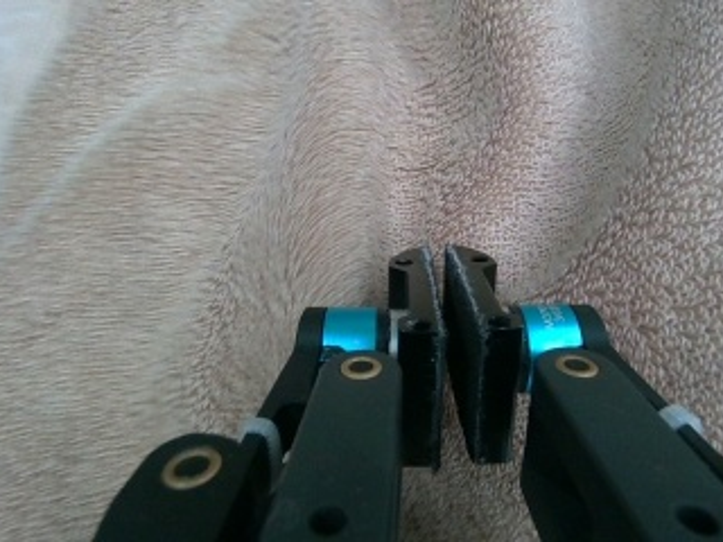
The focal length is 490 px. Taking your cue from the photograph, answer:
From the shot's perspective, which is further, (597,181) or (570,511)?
(597,181)

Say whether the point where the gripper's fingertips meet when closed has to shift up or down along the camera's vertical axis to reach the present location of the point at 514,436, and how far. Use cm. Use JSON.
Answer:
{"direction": "down", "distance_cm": 2.1}

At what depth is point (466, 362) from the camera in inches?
3.49

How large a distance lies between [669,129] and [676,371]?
6.5 cm

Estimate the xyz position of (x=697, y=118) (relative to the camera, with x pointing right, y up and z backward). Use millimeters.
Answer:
(91, 41, -128)

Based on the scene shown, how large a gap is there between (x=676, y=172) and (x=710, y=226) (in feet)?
0.055

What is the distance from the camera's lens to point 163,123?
0.535 feet

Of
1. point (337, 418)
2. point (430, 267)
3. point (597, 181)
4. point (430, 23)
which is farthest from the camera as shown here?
point (430, 23)

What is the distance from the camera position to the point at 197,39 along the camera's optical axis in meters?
0.173

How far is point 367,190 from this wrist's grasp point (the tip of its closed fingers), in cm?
4.9

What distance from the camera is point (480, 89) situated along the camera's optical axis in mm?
144

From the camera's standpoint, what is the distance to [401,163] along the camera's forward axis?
14.6 cm

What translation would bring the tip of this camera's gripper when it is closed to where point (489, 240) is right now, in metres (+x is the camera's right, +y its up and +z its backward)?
(0.020, 0.017, -0.020)

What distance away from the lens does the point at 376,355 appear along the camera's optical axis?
7.5cm

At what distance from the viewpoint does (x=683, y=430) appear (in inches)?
2.44

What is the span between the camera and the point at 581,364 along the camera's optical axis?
0.234 feet

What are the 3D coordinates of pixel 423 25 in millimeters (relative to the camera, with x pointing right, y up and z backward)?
(20, 78, -155)

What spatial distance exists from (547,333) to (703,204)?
7.4cm

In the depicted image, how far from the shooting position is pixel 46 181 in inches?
6.57

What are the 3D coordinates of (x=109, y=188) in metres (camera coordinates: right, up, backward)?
(-0.080, 0.026, -0.160)

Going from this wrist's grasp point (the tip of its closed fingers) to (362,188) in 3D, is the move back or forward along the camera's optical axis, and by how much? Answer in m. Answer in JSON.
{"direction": "forward", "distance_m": 0.034}

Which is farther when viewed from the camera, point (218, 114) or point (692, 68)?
point (218, 114)

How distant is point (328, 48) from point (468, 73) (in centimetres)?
4.7

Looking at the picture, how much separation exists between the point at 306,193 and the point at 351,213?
0.052 ft

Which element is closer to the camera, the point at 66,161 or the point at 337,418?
the point at 337,418

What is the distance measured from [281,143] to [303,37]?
0.127 feet

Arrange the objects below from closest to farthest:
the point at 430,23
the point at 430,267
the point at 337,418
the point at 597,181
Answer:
the point at 337,418, the point at 430,267, the point at 597,181, the point at 430,23
